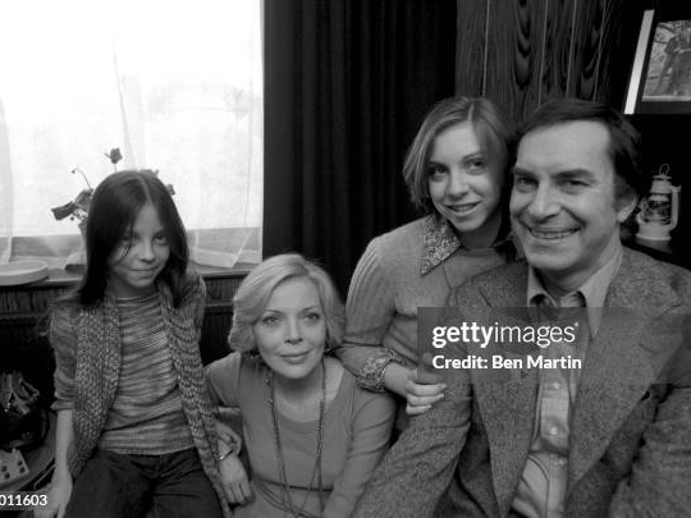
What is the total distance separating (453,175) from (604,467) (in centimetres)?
66

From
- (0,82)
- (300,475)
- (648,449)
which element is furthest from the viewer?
(0,82)

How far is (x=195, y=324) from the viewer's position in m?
1.69

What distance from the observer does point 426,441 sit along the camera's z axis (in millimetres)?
1166

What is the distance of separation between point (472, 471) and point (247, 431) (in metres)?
0.58

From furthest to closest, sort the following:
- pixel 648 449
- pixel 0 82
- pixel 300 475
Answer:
pixel 0 82, pixel 300 475, pixel 648 449

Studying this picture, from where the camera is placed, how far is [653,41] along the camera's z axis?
173 cm

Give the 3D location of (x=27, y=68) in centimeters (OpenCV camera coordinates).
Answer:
(-121, -73, 221)

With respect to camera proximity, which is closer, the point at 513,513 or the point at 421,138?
the point at 513,513

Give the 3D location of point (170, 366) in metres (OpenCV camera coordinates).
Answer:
(-0.48, 0.30, 1.60)

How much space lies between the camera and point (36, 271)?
217cm

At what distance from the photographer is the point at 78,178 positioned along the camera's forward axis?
2311 millimetres

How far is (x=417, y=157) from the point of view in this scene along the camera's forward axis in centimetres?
139

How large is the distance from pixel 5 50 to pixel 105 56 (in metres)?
0.36

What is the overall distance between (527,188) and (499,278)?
0.20 m

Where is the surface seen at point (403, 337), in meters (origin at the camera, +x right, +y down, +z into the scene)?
(0.15, 0.19, 1.44)

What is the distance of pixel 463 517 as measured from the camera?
1.16 meters

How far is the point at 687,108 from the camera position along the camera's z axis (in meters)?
1.59

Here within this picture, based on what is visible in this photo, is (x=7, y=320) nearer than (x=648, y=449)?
No

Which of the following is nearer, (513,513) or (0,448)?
(513,513)

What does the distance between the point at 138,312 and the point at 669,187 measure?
155 cm

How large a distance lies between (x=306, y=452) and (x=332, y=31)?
1687mm

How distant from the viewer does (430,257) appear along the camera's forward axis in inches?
54.5
